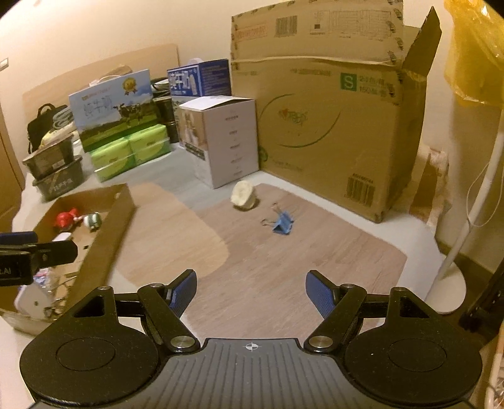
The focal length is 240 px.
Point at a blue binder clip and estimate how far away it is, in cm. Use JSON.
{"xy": [282, 226], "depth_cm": 39.0}
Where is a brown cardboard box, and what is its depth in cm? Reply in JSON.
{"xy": [340, 126], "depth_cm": 35.3}
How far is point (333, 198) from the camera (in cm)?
44.1
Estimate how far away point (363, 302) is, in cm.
7.9
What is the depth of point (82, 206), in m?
0.46
